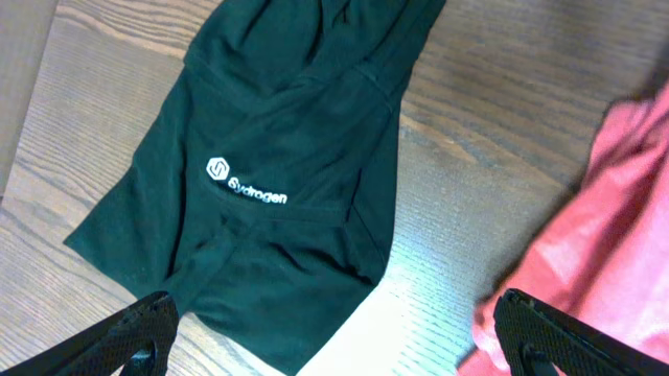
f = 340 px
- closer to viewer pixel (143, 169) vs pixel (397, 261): Pixel (397, 261).
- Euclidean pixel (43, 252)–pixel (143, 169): 19.4 centimetres.
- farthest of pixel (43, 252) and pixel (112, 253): Pixel (43, 252).
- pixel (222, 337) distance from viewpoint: 32.3 centimetres.
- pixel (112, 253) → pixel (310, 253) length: 21.6 centimetres.
